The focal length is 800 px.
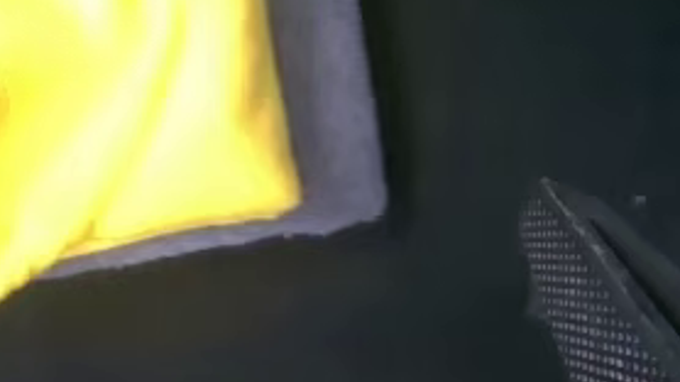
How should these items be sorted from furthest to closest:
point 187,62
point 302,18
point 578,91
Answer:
point 578,91
point 302,18
point 187,62

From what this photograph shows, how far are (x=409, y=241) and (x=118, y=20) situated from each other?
136 mm

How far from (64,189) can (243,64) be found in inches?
2.78

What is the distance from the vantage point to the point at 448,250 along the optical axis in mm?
309

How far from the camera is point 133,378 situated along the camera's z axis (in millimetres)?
324

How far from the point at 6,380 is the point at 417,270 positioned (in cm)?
18.4

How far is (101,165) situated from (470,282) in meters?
0.144

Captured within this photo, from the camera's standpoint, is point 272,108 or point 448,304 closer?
point 272,108

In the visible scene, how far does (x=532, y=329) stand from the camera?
1.015 feet

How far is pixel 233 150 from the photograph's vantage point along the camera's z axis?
240 millimetres

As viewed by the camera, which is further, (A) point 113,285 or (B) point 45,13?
(A) point 113,285

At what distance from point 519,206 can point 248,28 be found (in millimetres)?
124

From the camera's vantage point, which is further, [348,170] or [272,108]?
[348,170]

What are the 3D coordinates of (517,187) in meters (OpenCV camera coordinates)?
(0.061, -0.001, 0.305)

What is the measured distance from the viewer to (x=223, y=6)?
0.236 m

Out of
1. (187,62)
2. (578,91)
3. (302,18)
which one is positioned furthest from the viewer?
(578,91)

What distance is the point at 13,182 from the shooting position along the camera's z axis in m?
0.247

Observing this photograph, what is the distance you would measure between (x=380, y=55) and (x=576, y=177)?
8.1cm

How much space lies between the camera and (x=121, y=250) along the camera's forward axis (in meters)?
0.310

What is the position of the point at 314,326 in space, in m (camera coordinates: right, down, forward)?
(-0.011, 0.053, 0.316)

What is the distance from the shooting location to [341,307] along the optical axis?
1.031 ft

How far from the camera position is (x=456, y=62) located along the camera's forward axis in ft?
0.989

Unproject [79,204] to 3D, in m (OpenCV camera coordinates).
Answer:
(-0.084, 0.004, 0.249)
